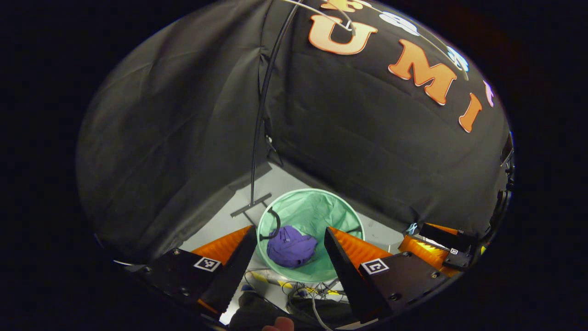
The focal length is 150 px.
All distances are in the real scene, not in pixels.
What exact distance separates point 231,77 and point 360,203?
1280mm

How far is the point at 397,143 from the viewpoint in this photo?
0.62 metres

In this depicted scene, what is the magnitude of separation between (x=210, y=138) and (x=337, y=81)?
690 mm

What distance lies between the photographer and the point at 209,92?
47.9cm

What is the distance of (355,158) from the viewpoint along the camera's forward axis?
2.692 feet

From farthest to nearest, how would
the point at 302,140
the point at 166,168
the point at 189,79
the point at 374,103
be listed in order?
the point at 302,140 → the point at 374,103 → the point at 166,168 → the point at 189,79

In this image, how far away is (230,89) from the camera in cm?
57.8

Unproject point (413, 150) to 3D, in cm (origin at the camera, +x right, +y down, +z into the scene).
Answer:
(63.9, -10.7, 58.5)

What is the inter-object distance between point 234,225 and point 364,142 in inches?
37.56

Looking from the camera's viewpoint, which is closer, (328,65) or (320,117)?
(328,65)

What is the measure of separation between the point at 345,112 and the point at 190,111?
712mm

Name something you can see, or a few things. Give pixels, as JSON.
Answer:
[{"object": "round green mesh hamper", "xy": [312, 206]}, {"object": "thin black stand pole", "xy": [259, 119]}, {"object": "crumpled purple garment", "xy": [291, 249]}]

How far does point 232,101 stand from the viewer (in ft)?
2.08

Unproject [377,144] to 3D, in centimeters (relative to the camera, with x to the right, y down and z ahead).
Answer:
(45.2, -14.4, 68.4)

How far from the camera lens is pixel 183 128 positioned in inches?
17.72

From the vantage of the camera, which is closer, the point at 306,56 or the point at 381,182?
the point at 306,56

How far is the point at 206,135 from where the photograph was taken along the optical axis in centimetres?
59.4

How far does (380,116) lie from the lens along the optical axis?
582mm
